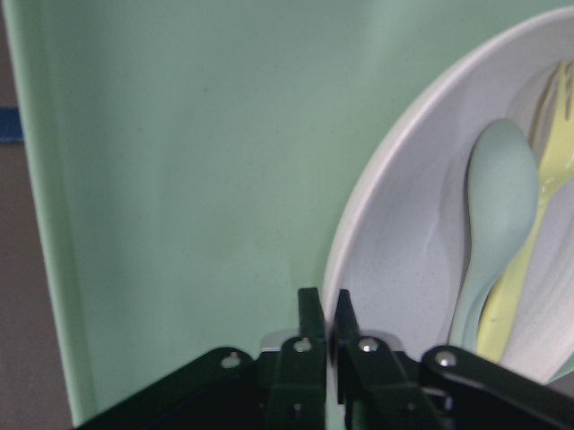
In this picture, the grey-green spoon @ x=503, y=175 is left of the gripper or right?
right
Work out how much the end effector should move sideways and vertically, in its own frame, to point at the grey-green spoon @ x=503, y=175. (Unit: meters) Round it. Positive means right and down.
[0.08, -0.05]
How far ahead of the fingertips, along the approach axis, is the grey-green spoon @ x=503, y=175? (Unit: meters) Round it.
0.03
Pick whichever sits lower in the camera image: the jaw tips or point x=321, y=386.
point x=321, y=386
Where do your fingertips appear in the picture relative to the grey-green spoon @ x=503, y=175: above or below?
below
